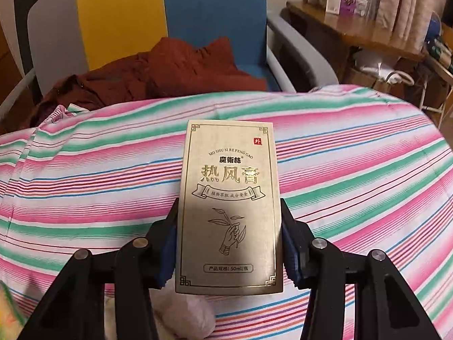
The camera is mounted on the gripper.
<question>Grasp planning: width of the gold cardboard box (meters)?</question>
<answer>0.049</answer>
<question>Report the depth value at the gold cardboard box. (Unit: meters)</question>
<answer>0.095</answer>
